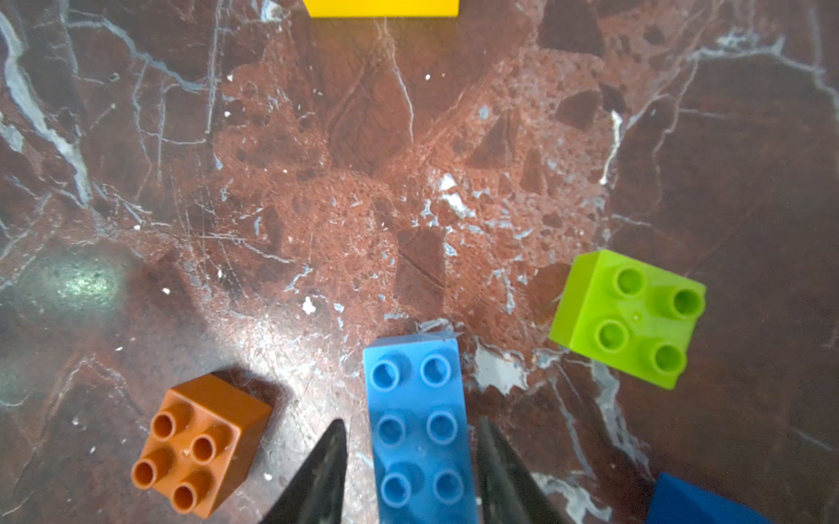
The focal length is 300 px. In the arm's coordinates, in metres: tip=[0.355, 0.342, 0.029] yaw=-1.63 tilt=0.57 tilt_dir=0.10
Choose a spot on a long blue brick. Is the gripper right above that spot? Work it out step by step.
Long blue brick: pixel (420, 426)
Spot straight below the gripper: (411, 432)
Gap right in the image: about 0.003 m
Gap up in the image: about 0.002 m
Image right, in the arm's axes = (cos(yaw), sin(yaw)) = (cos(-1.63), sin(-1.63)) = (-0.059, -0.998)
Image up, in the arm's axes = (-sin(yaw), cos(yaw)) = (0.998, -0.059)
Move = gap right * image right + gap up * image up = 0.003 * (-0.059, -0.998) + 0.002 * (0.998, -0.059) = (0.002, -0.003) m
New position = tip + move = (0.355, 0.342) + (0.002, -0.003) = (0.357, 0.339) m
Distance to move = sqrt(0.002^2 + (-0.003)^2) = 0.004 m
Lined up (within 0.02 m)? 0.004 < 0.02, so yes
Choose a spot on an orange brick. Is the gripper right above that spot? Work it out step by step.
Orange brick: pixel (200, 443)
Spot straight below the gripper: (411, 432)
Gap right in the image: about -0.074 m
Gap up in the image: about -0.007 m
Image right, in the arm's axes = (cos(yaw), sin(yaw)) = (cos(-1.63), sin(-1.63)) = (-0.059, -0.998)
Image up, in the arm's axes = (-sin(yaw), cos(yaw)) = (0.998, -0.059)
Move = gap right * image right + gap up * image up = -0.074 * (-0.059, -0.998) + (-0.007) * (0.998, -0.059) = (-0.003, 0.074) m
New position = tip + move = (0.355, 0.342) + (-0.003, 0.074) = (0.352, 0.416) m
Distance to move = sqrt((-0.003)^2 + 0.074^2) = 0.074 m
Lined up (within 0.02 m)? 0.074 >= 0.02, so no
